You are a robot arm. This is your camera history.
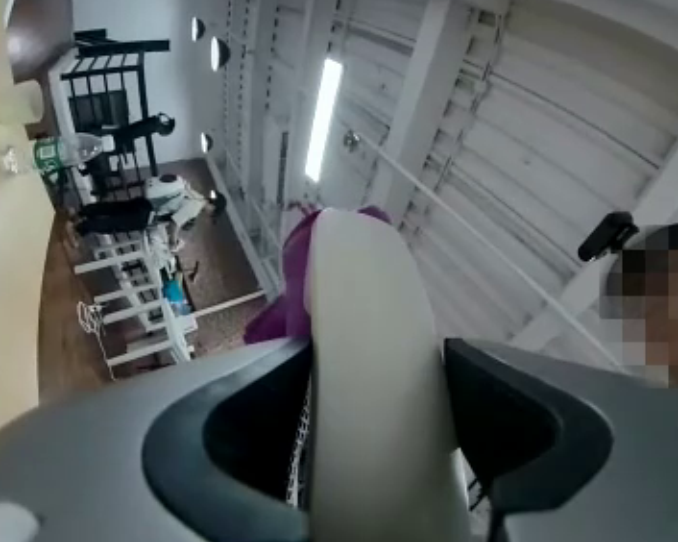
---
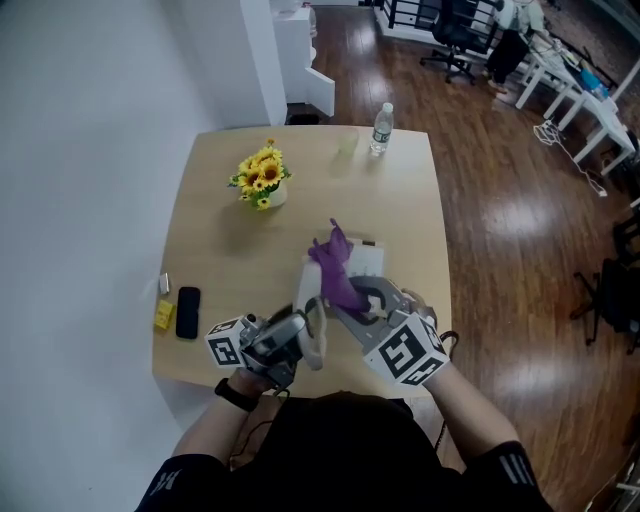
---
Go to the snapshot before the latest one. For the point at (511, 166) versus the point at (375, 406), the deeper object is the point at (511, 166).
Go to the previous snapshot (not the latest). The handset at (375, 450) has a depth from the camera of 0.080 meters.
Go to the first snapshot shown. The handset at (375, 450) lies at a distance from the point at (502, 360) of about 0.044 meters.
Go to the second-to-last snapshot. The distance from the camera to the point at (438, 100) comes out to 1.786 meters.
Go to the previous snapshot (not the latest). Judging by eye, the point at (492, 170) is 1.814 meters from the camera.
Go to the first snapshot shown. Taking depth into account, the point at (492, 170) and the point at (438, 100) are 0.660 meters apart.
